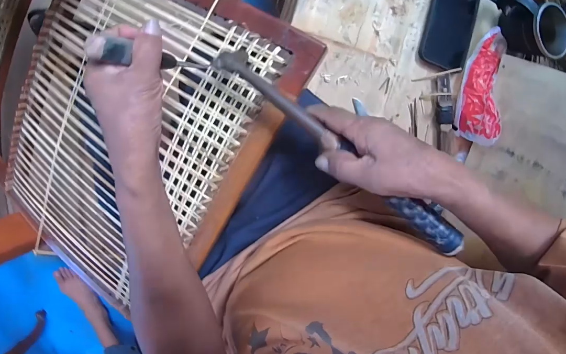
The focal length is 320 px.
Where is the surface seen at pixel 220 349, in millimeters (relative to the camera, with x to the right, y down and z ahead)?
(-62, 173, 285)

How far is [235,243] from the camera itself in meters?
0.40

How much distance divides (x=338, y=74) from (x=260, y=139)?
0.550 feet

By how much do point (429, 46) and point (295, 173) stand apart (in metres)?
0.27

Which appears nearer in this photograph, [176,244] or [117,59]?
[117,59]

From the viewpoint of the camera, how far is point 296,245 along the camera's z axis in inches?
13.19

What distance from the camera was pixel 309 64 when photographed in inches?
12.47

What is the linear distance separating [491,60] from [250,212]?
421mm

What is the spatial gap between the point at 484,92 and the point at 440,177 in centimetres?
27.6

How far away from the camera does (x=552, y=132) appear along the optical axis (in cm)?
32.9

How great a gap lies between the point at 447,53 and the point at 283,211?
33.1 cm

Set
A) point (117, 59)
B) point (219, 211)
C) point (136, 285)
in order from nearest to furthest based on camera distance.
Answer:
point (117, 59) < point (136, 285) < point (219, 211)

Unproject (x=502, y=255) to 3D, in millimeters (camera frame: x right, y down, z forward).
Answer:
(229, 86, 274)

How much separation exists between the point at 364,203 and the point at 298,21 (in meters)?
0.25

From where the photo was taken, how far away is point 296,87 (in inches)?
12.79

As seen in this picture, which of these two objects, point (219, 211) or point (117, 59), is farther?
point (219, 211)

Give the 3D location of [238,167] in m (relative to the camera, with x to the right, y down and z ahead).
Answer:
(-0.049, -0.011, 0.356)

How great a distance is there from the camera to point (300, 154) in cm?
36.2

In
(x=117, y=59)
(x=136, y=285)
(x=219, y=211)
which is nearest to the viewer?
(x=117, y=59)

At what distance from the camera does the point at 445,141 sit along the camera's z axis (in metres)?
0.46

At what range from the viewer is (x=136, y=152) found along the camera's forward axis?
234 millimetres

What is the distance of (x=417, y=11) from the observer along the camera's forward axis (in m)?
0.40
